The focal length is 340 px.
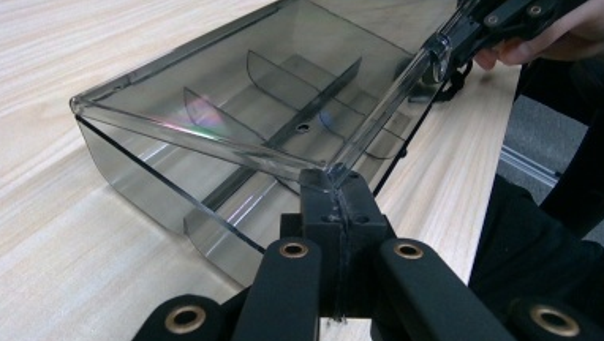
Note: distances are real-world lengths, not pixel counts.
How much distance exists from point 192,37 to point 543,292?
0.36m

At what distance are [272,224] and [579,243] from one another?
0.34m

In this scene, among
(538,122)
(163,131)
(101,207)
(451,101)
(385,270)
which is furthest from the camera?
(538,122)

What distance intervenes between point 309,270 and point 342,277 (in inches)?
0.60

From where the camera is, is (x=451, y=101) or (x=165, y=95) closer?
(x=165, y=95)

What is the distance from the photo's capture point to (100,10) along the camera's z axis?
0.892 ft

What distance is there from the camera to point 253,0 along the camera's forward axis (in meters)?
0.33

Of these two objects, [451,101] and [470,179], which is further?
[451,101]

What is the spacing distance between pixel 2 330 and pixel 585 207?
0.55 metres

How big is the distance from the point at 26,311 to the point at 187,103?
120mm

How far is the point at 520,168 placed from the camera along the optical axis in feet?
4.16

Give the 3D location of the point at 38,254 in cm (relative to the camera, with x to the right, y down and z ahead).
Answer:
(-11.6, 3.7, 14.8)

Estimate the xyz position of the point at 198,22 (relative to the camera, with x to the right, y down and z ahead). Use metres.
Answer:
(-0.088, -0.125, 0.290)

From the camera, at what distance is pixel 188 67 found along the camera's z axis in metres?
0.20

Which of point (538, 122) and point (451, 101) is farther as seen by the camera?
point (538, 122)

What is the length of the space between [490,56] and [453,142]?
0.220 ft

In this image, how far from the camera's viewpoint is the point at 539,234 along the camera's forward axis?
339 mm

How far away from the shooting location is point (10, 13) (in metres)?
0.25

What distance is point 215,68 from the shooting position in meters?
0.21

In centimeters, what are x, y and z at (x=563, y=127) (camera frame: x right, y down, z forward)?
(113.1, -18.8, 148.4)

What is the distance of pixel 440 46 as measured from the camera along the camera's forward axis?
199 mm

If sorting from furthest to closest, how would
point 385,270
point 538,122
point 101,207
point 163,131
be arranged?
point 538,122
point 101,207
point 163,131
point 385,270

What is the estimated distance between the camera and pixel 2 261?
144 mm
